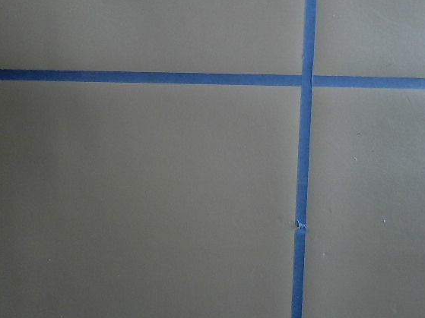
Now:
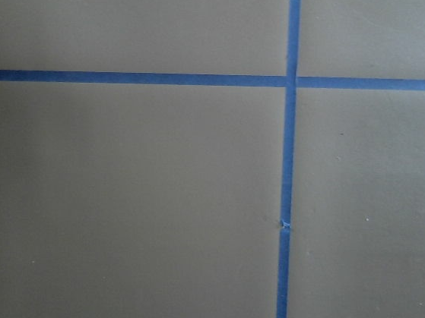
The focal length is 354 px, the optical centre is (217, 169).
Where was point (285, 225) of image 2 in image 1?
[300, 225]
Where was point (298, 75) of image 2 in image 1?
[314, 74]
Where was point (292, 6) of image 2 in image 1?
[308, 4]
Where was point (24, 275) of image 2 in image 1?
[39, 274]
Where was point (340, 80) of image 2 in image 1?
[357, 79]
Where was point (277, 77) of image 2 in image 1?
[293, 76]
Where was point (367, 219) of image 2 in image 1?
[384, 220]
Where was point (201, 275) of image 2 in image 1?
[215, 276]
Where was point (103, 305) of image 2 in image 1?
[116, 305]
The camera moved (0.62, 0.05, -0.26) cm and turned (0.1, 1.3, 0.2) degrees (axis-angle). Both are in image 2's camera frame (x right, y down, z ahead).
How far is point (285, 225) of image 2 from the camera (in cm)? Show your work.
In image 1: (300, 225)
Lens distortion: small
Corrected for the turn = (300, 225) rotated by (-0.1, -1.3, -0.2) degrees = (292, 225)
Disparity in x = 292 − 285 = 7 px, too small to triangulate
Depth ≈ 33.3 cm
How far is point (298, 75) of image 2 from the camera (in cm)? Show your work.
In image 1: (314, 74)
Lens distortion: small
Corrected for the turn = (314, 74) rotated by (-0.1, -1.3, -0.2) degrees = (305, 75)
Disparity in x = 305 − 298 = 7 px, too small to triangulate
Depth ≈ 32.2 cm
